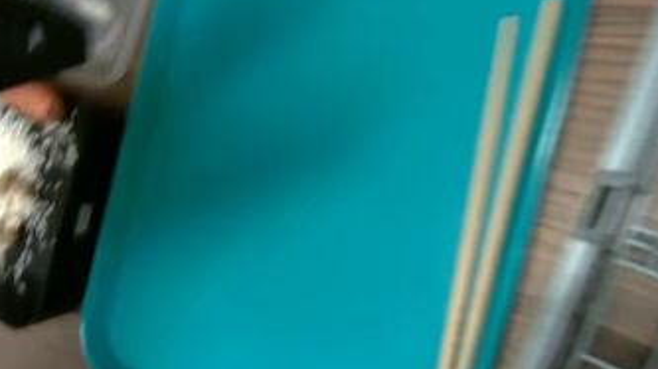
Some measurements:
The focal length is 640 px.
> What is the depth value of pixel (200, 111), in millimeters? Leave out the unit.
470
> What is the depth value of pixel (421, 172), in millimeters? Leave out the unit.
383
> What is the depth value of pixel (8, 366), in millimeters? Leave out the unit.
555
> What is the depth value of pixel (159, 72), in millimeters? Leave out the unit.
485
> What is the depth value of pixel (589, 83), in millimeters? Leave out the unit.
340
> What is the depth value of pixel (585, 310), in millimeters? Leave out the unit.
318
